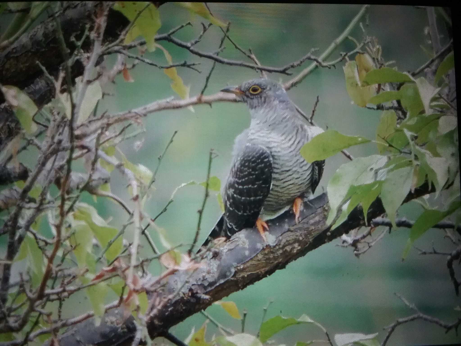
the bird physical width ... 4.2 inches
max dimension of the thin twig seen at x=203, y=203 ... 4.6 inches
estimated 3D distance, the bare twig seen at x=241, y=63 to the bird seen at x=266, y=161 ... 4.9 inches
